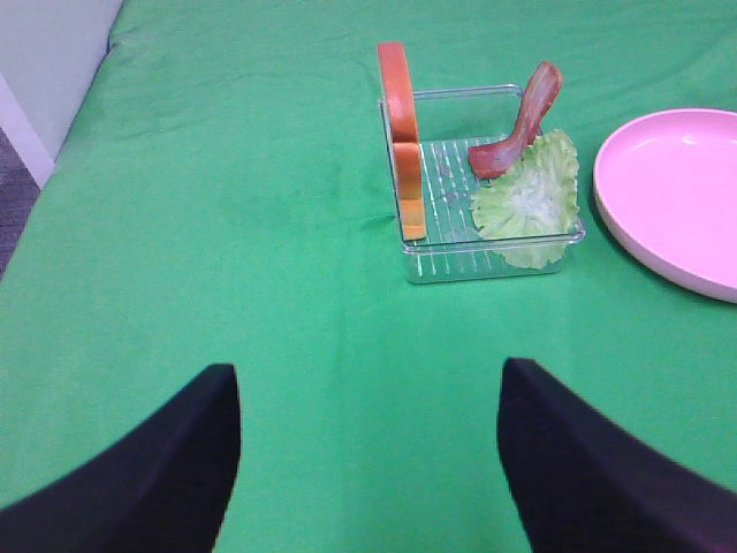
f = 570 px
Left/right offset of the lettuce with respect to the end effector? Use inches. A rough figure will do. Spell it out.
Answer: right six inches
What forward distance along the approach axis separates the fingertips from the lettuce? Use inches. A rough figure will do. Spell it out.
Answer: fourteen inches
